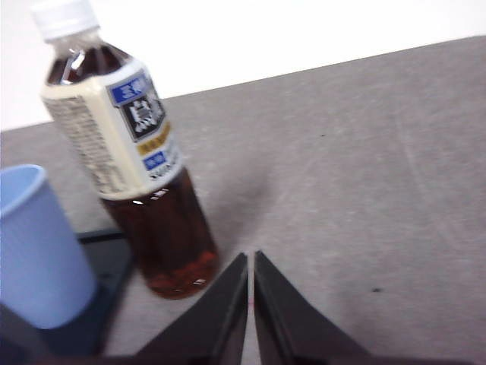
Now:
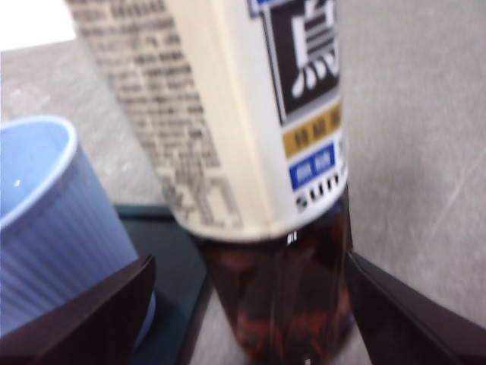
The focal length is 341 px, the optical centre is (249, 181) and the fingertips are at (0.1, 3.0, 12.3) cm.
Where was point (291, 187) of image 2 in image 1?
[146, 169]
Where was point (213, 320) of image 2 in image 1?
[135, 285]
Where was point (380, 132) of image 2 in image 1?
[246, 168]
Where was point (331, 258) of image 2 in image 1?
[182, 212]
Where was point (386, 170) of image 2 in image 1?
[247, 189]
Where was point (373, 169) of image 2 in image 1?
[239, 189]
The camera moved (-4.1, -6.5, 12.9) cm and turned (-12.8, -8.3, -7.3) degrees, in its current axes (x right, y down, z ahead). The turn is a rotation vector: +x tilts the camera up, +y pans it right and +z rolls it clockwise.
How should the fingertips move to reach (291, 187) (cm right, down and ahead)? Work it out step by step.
Match in image 1: (146, 169)
Lens distortion: small
Corrected for the turn = (146, 169) rotated by (12.8, 8.3, 7.3) degrees = (203, 82)
Shift in y = 82 − 187 = -105 px
Pixels from centre = 82 − 181 = -99 px
Depth = (focal length × move down − pixels from centre × move ahead) ÷ shift = (341 × (-6.5) − (-99) × 12.9) ÷ (-105) = (-2216.5 − (-1277.1)) ÷ (-105) = -939.4 ÷ (-105) = 8.9 cm
Right of the camera = (x − centre x) × depth ÷ focal length = (291 − 249) × 8.9 ÷ 341 = 1.1 cm
Down from the camera = (y − centre y) × depth ÷ focal length = (187 − 181) × 8.9 ÷ 341 = 0.2 cm
Offset = (right, down, depth) − fingertips = (1.1, 0.2, 8.9) − (0.1, 3.0, 12.3) = (1.0, -2.8, -3.4) cm
Between the fingers? no
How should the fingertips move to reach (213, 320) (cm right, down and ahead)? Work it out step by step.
Match in image 1: (135, 285)
Lens distortion: small
Corrected for the turn = (135, 285) rotated by (12.8, 8.3, 7.3) degrees = (184, 193)
Shift in y = 193 − 320 = -127 px
Pixels from centre = 193 − 181 = 12 px
Depth = (focal length × move down − pixels from centre × move ahead) ÷ shift = (341 × (-6.5) − 12 × 12.9) ÷ (-127) = (-2216.5 − 154.8) ÷ (-127) = -2371.3 ÷ (-127) = 18.7 cm
Right of the camera = (x − centre x) × depth ÷ focal length = (213 − 249) × 18.7 ÷ 341 = -2.0 cm
Down from the camera = (y − centre y) × depth ÷ focal length = (320 − 181) × 18.7 ÷ 341 = 7.6 cm
Offset = (right, down, depth) − fingertips = (-2.0, 7.6, 18.7) − (0.1, 3.0, 12.3) = (-2.1, 4.6, 6.4) cm
Between the fingers? no
